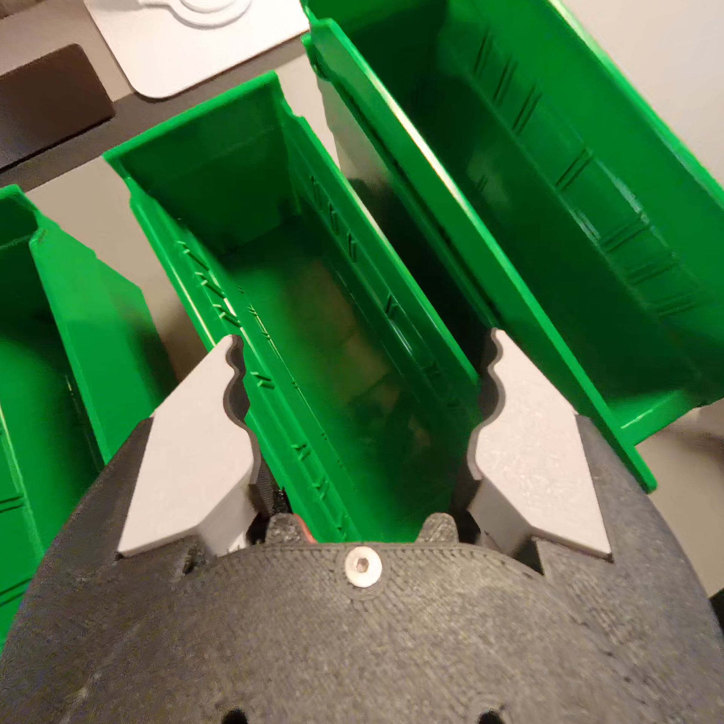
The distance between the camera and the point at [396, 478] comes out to 22.9 centimetres.
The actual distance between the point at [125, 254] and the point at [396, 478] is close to 29.5 centimetres.
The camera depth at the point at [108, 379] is 16.4 centimetres.
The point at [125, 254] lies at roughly 26.4 centimetres from the camera.
